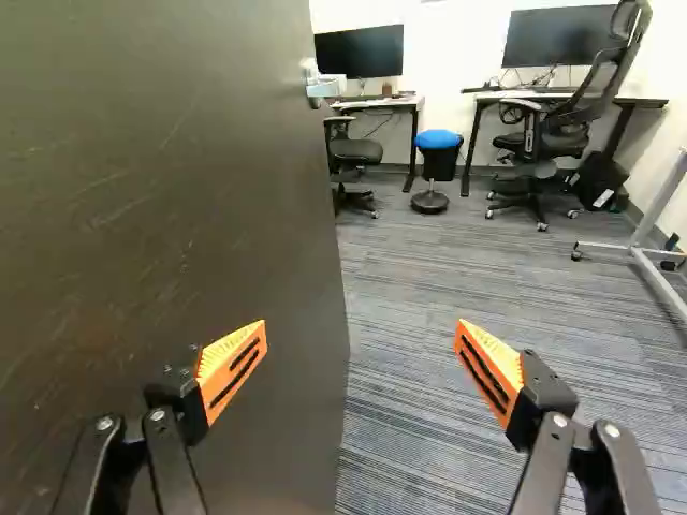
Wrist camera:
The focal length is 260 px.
- whats closer to the camera the spot at <531, 220> or the spot at <520, 315>
= spot at <520, 315>
- whats closer to the camera the spot at <646, 323> or the spot at <481, 62>
= spot at <646, 323>
- whats closer to the camera the spot at <636, 465> or the spot at <469, 304>
= spot at <636, 465>
- Say the depth of the spot at <443, 367>. Report lengths in m. A rough figure will do.
= 1.1
- how far between the spot at <481, 62> and the spot at <520, 315>
Report lengths in m. A rough figure will do.
= 2.3
- Between the spot at <469, 304> and the spot at <636, 465>, what's the distance, in m? A rough figure will do.
= 1.4
